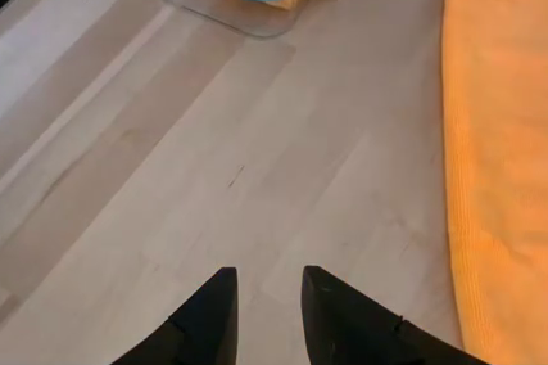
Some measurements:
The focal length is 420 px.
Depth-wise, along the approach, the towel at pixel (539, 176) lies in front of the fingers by 0.22 m.
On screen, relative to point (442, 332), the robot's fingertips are higher.
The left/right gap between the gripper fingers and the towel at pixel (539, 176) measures 0.24 m to the right.
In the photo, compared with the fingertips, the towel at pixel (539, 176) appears higher.
